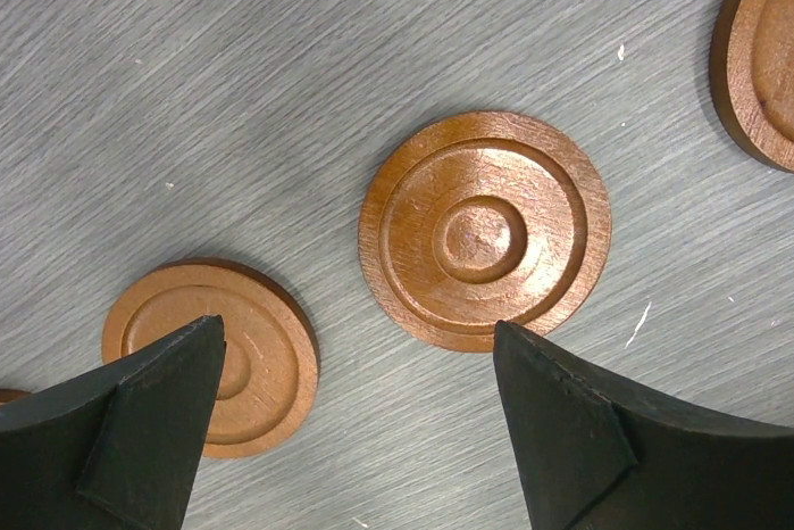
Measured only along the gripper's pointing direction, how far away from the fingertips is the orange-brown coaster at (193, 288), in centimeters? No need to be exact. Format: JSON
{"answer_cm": 6}
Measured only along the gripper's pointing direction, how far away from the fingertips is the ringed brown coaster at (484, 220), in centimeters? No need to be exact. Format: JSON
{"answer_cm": 7}
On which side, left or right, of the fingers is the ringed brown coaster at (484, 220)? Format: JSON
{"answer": "right"}
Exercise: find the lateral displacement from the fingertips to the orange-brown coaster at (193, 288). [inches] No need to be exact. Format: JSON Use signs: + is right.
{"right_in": -3}
